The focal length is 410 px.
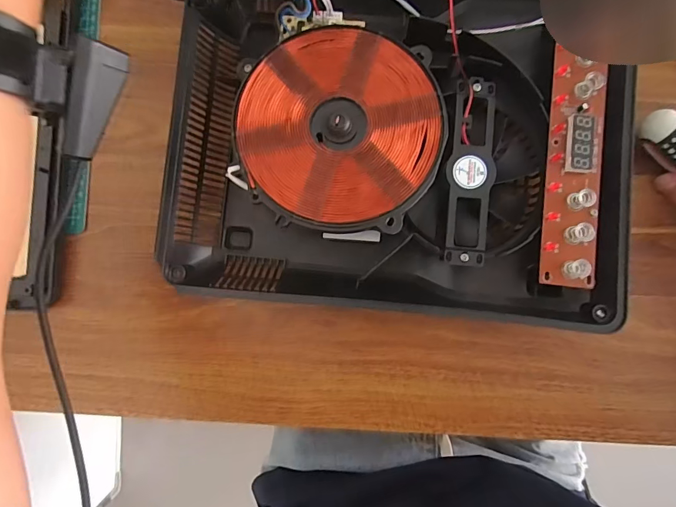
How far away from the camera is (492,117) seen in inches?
11.93

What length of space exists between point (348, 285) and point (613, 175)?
21.3 cm

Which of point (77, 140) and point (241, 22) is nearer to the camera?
point (77, 140)

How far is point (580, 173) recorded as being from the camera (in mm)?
296

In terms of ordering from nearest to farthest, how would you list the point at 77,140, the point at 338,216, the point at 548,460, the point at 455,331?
the point at 77,140, the point at 338,216, the point at 455,331, the point at 548,460

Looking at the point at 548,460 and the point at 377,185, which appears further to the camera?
the point at 548,460

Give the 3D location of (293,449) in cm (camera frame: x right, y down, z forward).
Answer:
(-4.7, 20.8, 43.2)

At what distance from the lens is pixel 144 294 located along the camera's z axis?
0.35m

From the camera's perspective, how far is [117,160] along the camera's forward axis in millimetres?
361

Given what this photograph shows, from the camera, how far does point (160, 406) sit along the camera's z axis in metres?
0.34

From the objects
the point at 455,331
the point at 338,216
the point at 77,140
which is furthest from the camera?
the point at 455,331

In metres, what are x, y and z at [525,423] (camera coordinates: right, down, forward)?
(0.154, 0.140, 0.329)

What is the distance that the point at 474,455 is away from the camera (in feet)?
1.23

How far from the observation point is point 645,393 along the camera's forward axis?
1.074ft

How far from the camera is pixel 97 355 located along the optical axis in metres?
0.35

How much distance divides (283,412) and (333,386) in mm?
47

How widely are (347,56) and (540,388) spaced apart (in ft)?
1.01

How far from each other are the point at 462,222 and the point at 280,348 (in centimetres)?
18.1

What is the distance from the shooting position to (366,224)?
297 mm

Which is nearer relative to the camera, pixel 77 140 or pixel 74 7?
pixel 77 140

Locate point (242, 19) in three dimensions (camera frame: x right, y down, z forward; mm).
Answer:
(-81, -201, 349)

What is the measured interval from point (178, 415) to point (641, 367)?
387mm

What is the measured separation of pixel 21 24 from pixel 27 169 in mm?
73
